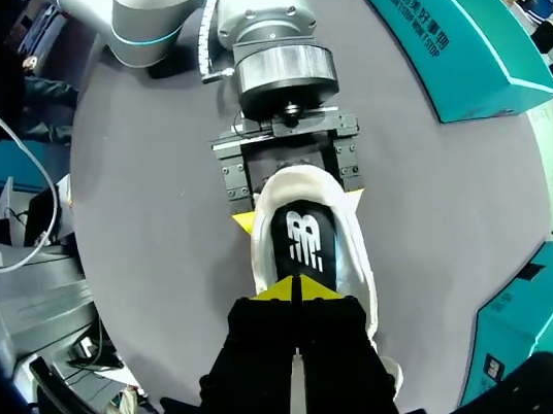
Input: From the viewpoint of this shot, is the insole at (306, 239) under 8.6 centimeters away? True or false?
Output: false
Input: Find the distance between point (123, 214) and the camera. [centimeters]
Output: 25.6 centimeters
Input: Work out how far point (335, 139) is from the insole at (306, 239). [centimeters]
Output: 9.5 centimeters
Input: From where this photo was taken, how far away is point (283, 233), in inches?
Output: 7.8 inches
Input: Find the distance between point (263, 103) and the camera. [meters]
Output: 0.128 meters
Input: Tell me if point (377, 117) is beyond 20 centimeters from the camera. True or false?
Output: true
